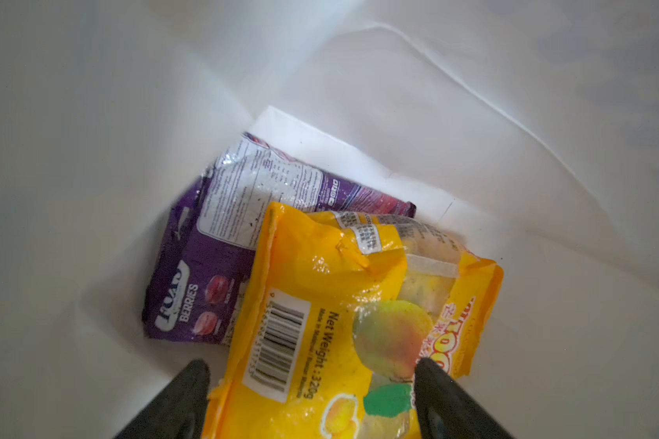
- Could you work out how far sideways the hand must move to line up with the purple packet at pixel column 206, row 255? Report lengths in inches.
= left by 2.3
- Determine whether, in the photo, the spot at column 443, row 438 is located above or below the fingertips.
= below
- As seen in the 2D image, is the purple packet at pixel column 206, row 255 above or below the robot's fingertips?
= above
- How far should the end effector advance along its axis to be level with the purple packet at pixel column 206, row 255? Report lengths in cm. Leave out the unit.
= 6.9
